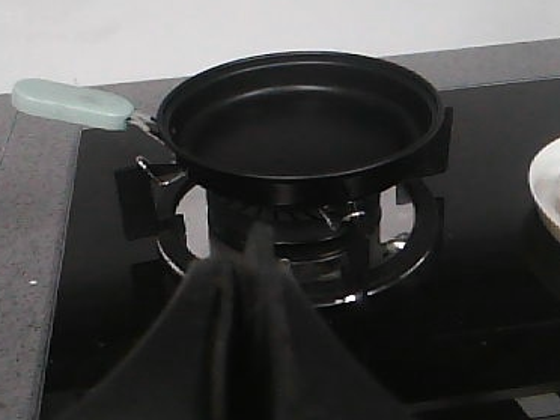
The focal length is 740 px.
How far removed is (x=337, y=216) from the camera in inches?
15.08

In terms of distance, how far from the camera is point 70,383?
0.371 m

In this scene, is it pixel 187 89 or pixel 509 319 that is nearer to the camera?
pixel 509 319

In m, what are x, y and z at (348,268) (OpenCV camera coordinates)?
(0.038, 0.032, 0.413)

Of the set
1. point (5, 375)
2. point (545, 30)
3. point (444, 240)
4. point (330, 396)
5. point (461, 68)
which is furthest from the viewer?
point (545, 30)

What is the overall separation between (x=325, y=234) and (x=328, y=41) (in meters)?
0.338

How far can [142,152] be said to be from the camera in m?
0.565

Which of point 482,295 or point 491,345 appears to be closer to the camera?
point 491,345

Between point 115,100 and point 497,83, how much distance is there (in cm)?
38.3

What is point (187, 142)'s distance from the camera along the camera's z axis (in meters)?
0.437

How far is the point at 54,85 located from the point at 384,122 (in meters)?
0.196

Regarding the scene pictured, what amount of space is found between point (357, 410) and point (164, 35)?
0.638 m

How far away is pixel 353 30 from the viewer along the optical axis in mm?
706

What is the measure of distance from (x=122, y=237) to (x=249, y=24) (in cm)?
29.5

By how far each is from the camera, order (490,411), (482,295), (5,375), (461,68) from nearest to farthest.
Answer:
(490,411) < (5,375) < (482,295) < (461,68)

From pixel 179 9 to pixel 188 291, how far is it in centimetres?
59.7

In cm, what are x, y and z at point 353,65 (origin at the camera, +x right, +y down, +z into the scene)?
(4.8, -9.5, 48.2)

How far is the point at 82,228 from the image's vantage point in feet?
1.586

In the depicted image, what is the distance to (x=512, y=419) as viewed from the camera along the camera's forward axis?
347mm

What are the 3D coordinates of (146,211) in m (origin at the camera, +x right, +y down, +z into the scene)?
(-0.079, 0.001, 0.436)

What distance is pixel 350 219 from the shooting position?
0.390m

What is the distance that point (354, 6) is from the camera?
692 millimetres
